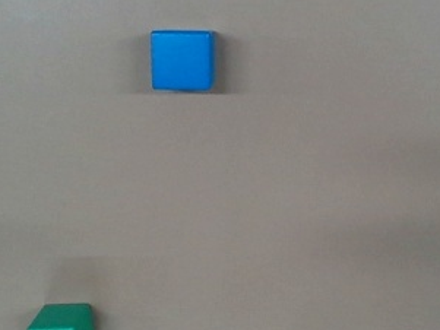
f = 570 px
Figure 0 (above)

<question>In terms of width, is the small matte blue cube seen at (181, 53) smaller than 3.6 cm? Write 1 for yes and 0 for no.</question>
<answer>0</answer>
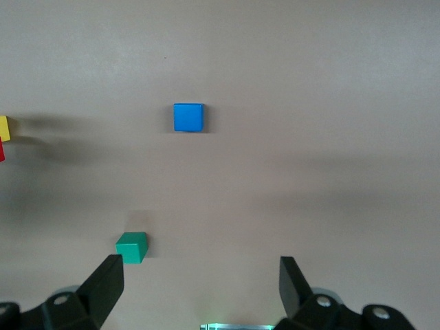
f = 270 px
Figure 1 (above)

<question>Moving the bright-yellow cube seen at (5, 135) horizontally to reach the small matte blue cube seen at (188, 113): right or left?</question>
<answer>right</answer>
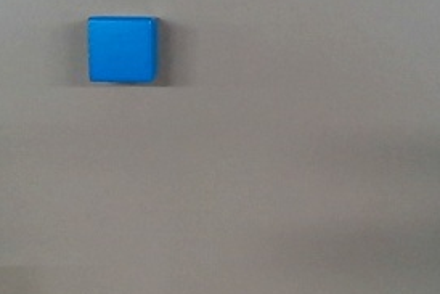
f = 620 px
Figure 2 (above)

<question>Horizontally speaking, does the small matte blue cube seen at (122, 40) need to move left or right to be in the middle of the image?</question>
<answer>right</answer>
